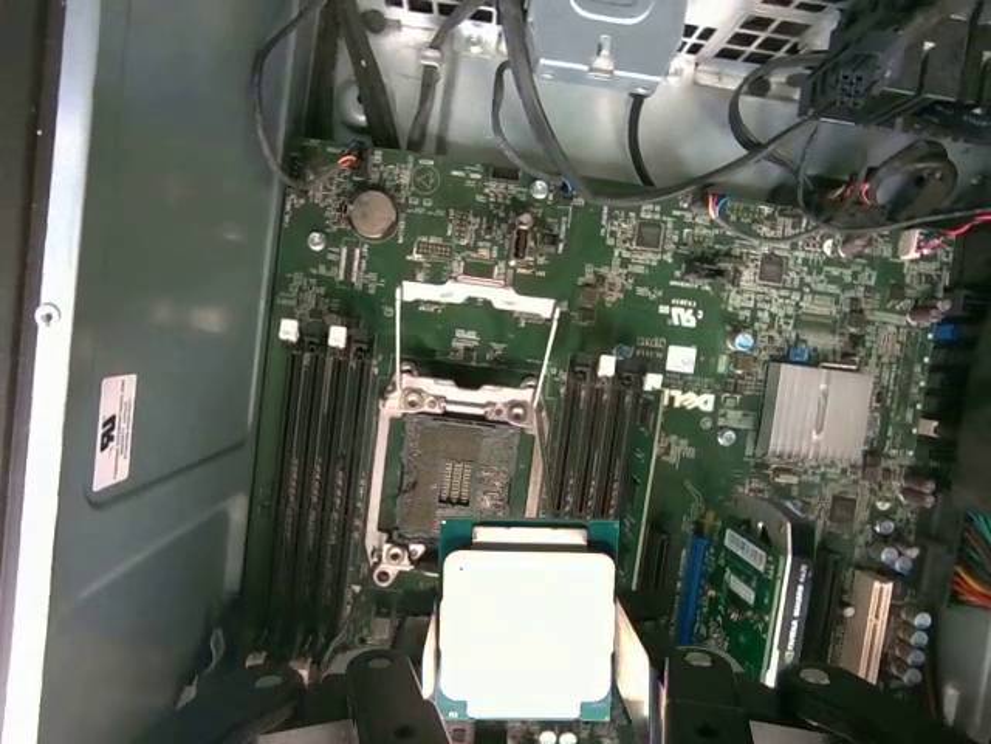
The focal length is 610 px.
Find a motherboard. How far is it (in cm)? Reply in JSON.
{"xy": [497, 347], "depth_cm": 27.9}
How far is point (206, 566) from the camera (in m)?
0.249
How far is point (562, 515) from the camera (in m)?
0.282
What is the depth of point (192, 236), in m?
0.196
